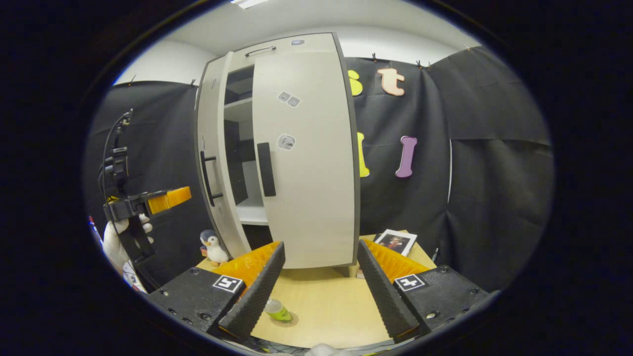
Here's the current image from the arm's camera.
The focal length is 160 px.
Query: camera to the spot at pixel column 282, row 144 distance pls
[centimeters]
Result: About 15.3cm from the camera.
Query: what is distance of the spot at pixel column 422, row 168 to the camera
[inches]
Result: About 14.2in.
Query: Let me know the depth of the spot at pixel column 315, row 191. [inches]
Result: It's 6.7in away.
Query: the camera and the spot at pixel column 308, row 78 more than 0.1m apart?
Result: Yes
